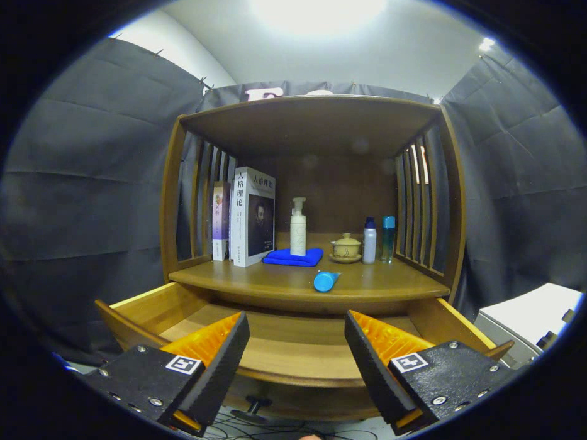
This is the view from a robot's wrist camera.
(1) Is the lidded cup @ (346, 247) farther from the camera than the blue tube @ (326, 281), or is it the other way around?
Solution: lidded cup
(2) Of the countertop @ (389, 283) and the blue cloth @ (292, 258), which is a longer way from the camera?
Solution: blue cloth
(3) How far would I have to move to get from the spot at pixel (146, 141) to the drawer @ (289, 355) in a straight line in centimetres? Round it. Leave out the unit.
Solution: 119
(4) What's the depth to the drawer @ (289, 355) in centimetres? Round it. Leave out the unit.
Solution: 27
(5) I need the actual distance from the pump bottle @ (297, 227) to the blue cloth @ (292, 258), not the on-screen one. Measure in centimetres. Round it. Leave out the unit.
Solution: 10
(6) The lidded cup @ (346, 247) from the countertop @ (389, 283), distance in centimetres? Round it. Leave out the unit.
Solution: 19
